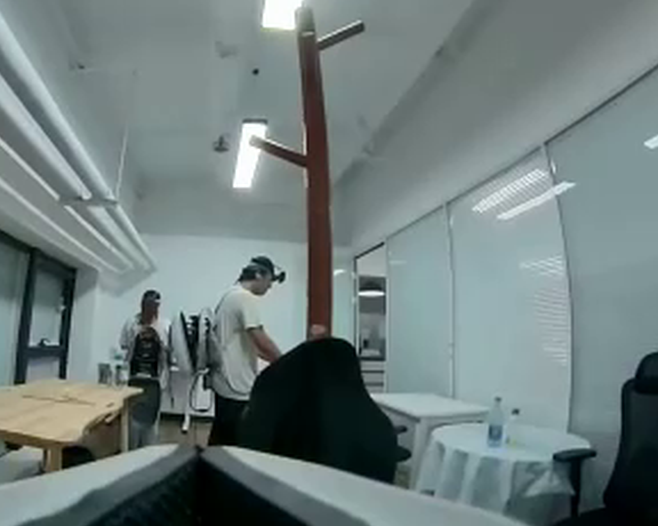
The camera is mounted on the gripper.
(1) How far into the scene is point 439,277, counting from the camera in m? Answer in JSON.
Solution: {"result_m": 3.35}
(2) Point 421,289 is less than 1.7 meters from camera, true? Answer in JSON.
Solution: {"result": false}
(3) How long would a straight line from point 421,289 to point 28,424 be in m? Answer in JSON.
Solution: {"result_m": 3.42}
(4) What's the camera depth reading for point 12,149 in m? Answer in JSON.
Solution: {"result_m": 1.17}
